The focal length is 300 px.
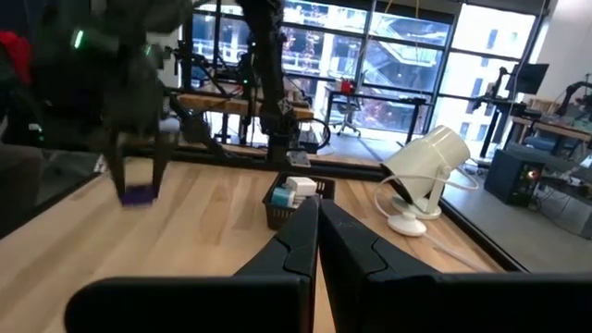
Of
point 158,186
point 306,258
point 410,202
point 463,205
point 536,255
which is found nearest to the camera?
point 306,258

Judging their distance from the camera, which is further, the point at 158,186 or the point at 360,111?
the point at 360,111

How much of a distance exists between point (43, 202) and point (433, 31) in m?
4.425

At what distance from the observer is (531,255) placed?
2.062 m

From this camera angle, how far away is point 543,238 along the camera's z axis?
2332 millimetres

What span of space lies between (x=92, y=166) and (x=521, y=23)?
16.419ft

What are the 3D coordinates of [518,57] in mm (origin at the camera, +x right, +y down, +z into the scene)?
(3002, -1412, 3967)

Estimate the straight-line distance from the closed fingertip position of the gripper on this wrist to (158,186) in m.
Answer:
0.338

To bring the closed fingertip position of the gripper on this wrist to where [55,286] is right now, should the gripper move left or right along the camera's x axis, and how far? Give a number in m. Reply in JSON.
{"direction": "left", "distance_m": 0.275}

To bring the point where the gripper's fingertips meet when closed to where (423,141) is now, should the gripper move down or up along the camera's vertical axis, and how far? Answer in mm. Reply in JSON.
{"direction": "up", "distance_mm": 63}

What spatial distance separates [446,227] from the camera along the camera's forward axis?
581 mm

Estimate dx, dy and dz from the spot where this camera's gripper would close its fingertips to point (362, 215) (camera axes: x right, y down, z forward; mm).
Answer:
(122, 83, 478)

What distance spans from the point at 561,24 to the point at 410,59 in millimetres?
1754

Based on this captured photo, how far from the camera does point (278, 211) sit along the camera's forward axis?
48.5 centimetres

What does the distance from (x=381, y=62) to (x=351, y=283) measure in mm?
4304

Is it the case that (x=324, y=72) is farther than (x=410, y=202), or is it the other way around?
(x=324, y=72)

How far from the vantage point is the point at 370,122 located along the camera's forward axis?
13.648 ft

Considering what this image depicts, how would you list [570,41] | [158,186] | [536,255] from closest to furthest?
[158,186] → [536,255] → [570,41]

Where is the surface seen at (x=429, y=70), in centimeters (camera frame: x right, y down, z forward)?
(182.4, -124.7, 401.9)

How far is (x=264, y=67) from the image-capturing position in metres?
0.628

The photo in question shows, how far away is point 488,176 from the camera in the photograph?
3164 mm

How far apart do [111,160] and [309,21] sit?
3924mm

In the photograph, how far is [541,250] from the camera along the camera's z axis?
2151 millimetres

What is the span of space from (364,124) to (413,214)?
3.728 meters

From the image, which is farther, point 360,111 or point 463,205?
point 360,111

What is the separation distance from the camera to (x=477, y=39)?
3899mm

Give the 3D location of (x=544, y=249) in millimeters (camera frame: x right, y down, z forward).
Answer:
(1835, 631, 2172)
